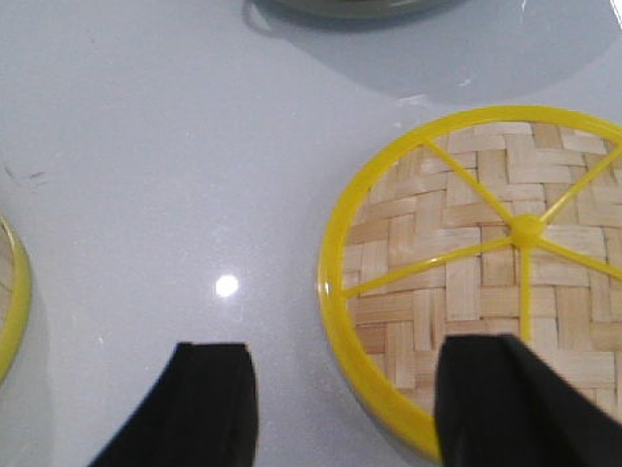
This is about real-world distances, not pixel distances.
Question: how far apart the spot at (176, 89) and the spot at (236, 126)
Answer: 64mm

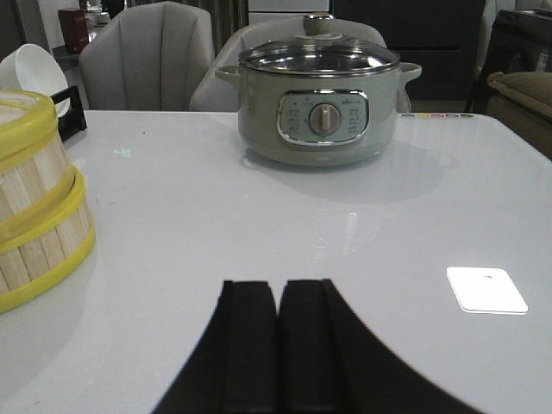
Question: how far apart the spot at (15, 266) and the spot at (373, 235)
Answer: 339mm

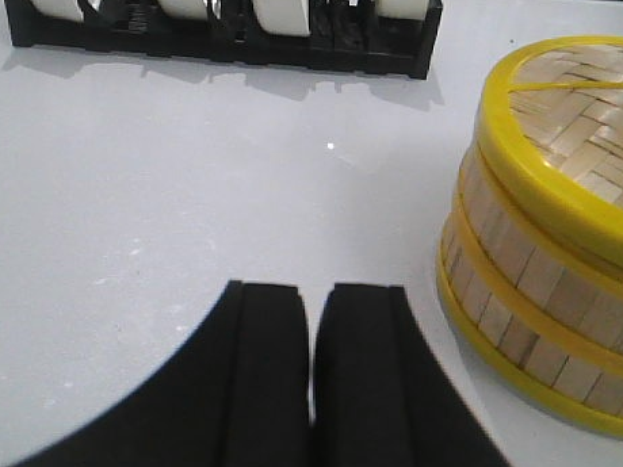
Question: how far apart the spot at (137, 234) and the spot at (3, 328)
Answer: 104mm

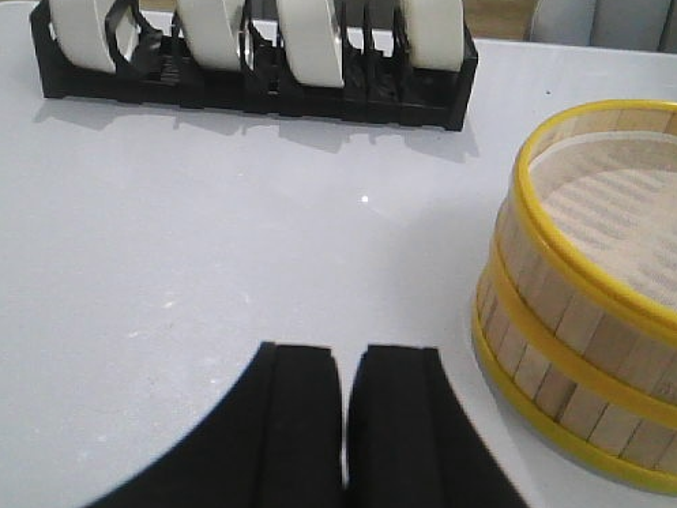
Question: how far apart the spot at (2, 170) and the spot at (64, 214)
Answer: 80mm

